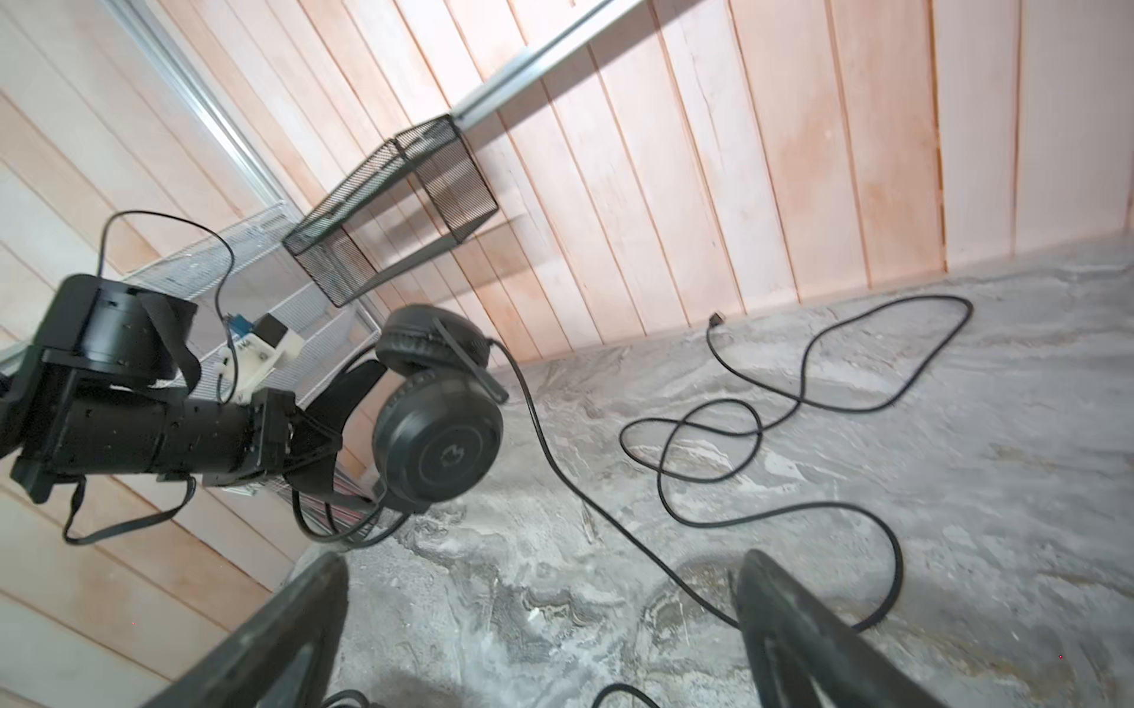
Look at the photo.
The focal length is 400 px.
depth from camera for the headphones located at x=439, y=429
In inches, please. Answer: about 11.0 inches
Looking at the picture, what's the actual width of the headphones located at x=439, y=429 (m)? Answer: about 0.083 metres
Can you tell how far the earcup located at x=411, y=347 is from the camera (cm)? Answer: about 31.2 centimetres
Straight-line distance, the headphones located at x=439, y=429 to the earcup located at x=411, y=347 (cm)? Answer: about 7.0 centimetres
